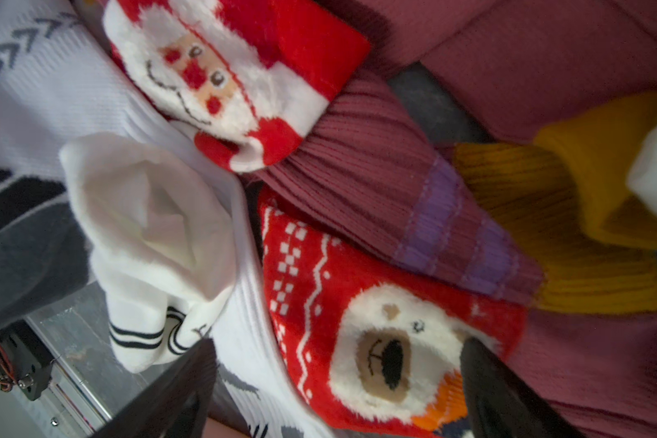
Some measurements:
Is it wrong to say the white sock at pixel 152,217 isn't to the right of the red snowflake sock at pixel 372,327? no
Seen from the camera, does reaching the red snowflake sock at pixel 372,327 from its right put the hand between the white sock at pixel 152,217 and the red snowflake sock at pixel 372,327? no
